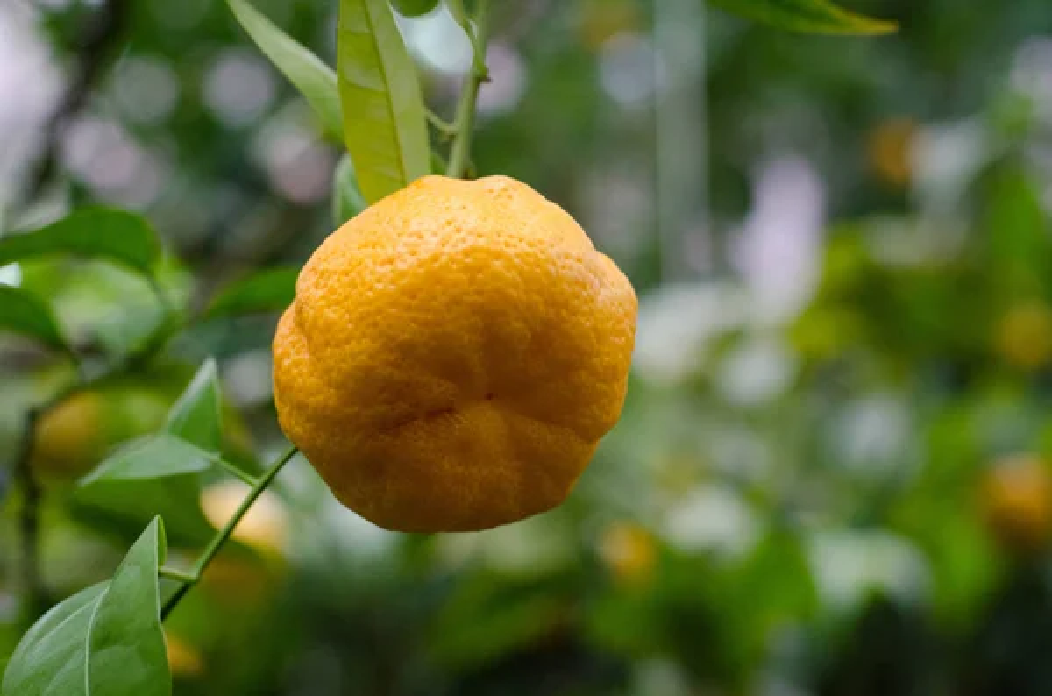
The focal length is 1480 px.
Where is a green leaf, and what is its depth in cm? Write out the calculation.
Location: (162, 468)
Edges: (113, 526), (218, 376)
Apparent size = sqrt((218 - 113)^2 + (526 - 376)^2) = 183 px
True size ≈ 3.6 cm
Distance = focal length * true size / apparent size = 1480 * 3.6 / 183 = 29.1 cm
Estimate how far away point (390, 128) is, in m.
0.265
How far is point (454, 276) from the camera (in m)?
0.243
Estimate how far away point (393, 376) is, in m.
0.244
